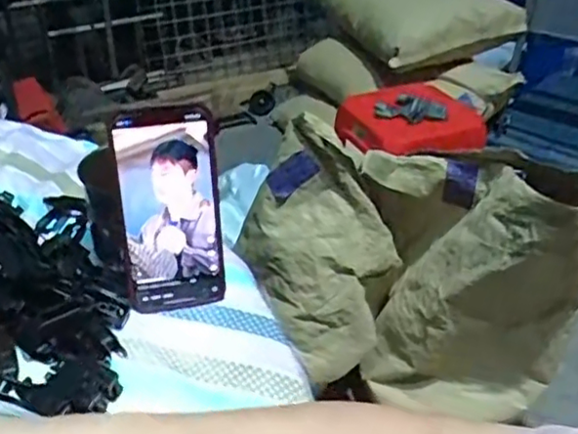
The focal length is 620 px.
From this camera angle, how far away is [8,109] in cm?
237.5

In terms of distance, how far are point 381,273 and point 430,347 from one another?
16.7 cm

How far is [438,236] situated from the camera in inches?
46.66

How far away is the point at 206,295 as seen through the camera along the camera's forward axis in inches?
19.70

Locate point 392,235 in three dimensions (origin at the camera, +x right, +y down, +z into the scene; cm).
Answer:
(19.4, 3.4, 117.8)

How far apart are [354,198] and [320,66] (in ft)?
4.43

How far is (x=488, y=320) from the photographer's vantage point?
1100 millimetres

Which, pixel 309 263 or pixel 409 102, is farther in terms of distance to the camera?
pixel 409 102

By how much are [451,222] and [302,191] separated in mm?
285

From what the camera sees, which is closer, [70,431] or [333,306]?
[70,431]

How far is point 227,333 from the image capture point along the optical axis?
0.48 metres

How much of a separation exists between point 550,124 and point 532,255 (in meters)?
1.57

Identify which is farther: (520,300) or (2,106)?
(2,106)

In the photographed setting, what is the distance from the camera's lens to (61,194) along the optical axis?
0.61 metres

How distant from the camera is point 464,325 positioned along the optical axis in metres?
1.13

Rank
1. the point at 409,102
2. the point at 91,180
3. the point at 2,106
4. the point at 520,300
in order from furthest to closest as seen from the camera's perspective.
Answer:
the point at 2,106, the point at 409,102, the point at 520,300, the point at 91,180

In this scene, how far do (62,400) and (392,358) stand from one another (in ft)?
3.17

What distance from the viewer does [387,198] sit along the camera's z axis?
1144mm

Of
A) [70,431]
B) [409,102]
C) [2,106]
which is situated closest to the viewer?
[70,431]

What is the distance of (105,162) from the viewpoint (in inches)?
18.12

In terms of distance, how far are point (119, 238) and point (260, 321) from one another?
0.13 m

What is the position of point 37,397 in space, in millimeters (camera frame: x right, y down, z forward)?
(-166, 119, 403)

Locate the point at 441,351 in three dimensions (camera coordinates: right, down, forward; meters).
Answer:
(0.288, 0.253, 1.190)
